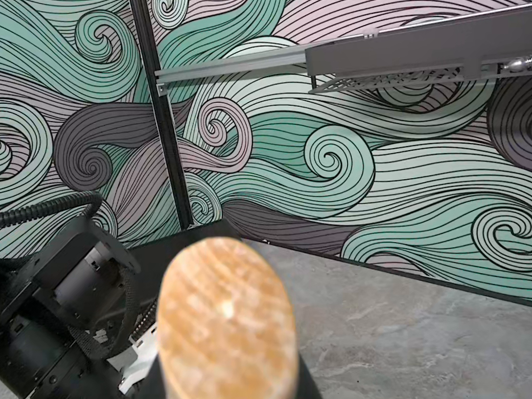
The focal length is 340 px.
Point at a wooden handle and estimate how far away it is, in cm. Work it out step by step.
Location: (226, 325)
Edge pixels: (158, 355), (297, 350)
Apparent size = sqrt((297 - 158)**2 + (355 - 350)**2) = 139 px
True size ~ 2.7 cm
Depth = focal length * true size / apparent size = 340 * 2.7 / 139 = 6.6 cm
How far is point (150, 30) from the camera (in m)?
0.875
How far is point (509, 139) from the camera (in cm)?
50.4
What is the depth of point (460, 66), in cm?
38.7
